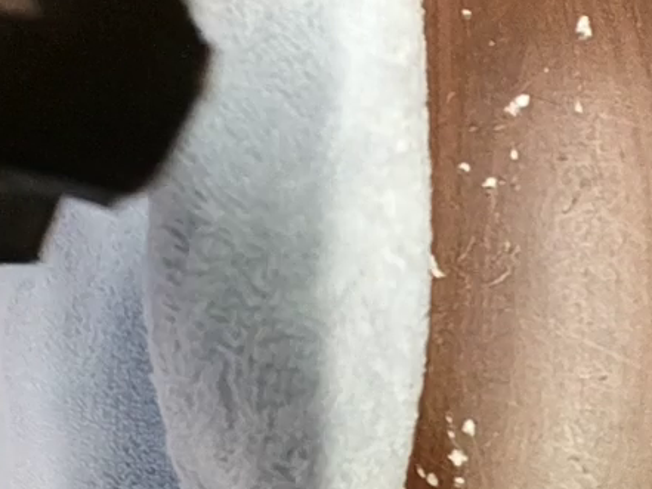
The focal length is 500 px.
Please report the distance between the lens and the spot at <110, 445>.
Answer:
11 cm.
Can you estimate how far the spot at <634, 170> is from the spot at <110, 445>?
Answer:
15 cm.
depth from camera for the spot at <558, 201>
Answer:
11 cm.
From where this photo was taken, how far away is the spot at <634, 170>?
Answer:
11 cm.
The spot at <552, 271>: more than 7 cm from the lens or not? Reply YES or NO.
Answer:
YES.
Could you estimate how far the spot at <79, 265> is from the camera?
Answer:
12 cm.
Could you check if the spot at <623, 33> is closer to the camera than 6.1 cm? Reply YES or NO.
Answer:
NO.
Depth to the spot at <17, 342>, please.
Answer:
13 cm.
